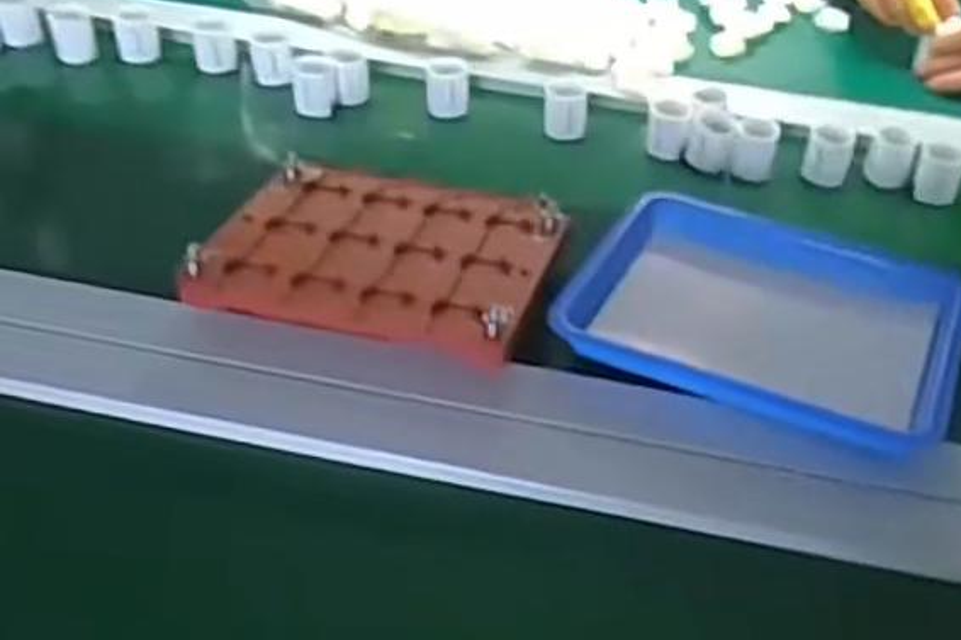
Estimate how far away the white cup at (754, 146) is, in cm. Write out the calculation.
Edge pixels: (761, 118), (747, 182)
True size ~ 4.6 cm
Apparent size = sqrt((761 - 747)**2 + (182 - 118)**2) = 66 px
Focal length ~ 1070 px
Distance = focal length * true size / apparent size = 1070 * 4.6 / 66 = 74.6 cm
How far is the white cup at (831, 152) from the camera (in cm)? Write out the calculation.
Edge pixels: (836, 124), (820, 187)
True size ~ 4.6 cm
Apparent size = sqrt((836 - 820)**2 + (187 - 124)**2) = 65 px
Distance = focal length * true size / apparent size = 1070 * 4.6 / 65 = 75.7 cm
